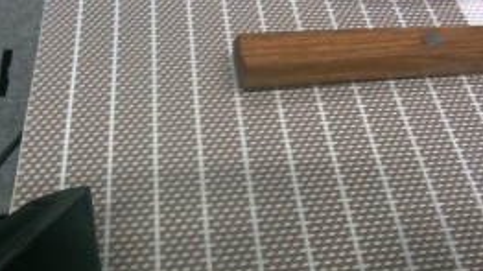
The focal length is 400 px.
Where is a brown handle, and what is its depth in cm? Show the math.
Location: (314, 56)
Endpoints: (384, 29), (387, 79)
Span in the image = √((387 - 384)² + (79 - 29)²) = 50 px
Physical span ≈ 1.5 cm
Depth = focal length · physical span / span in the image = 400 · 1.5 / 50 = 12.0 cm
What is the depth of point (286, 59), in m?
0.118
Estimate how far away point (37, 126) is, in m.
0.118
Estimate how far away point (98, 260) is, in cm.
9.6
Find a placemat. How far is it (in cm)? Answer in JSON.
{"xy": [297, 203], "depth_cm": 11.0}
